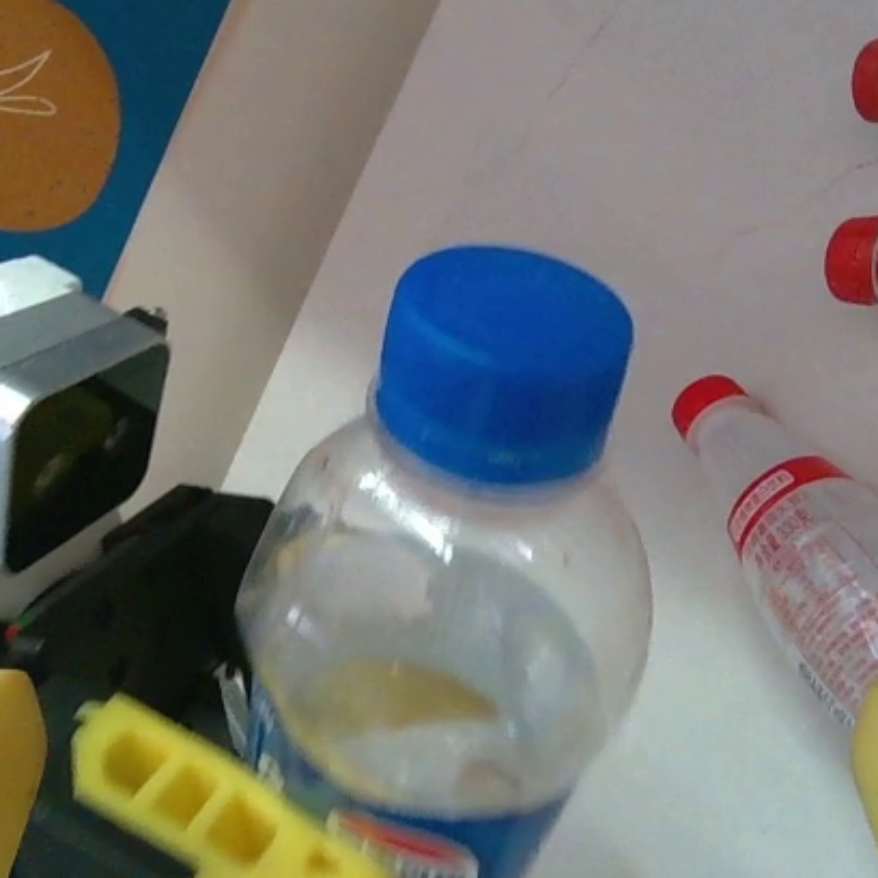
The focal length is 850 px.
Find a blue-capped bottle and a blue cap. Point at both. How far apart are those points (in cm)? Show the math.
Blue-capped bottle: pixel (444, 612), depth ≈ 12.0 cm
Blue cap: pixel (506, 343), depth ≈ 10.6 cm
Difference in the image plane ≈ 3.8 cm
Depth difference = 12.0 - 10.6 = 1.4 cm
Total distance = √(difference in the image plane² + depth difference²) = √(3.8² + 1.4²) = 4.0 cm
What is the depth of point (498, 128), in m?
0.539
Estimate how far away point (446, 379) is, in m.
0.107
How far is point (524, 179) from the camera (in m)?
0.503
